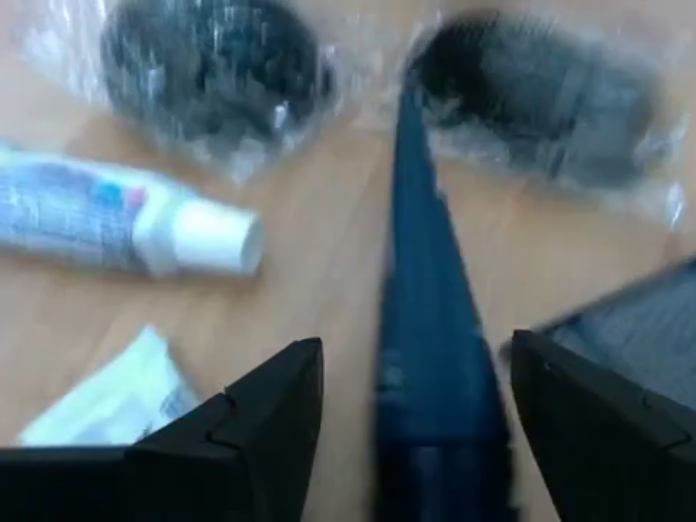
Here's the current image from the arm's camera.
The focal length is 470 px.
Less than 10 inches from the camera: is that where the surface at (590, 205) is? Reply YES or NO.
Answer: YES
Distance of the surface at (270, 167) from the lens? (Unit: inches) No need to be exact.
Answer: 6 inches
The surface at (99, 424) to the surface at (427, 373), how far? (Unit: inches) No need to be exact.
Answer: 3 inches
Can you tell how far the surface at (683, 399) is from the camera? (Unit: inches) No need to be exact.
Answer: 4 inches
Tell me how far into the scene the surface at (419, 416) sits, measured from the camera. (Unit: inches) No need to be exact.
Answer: 4 inches
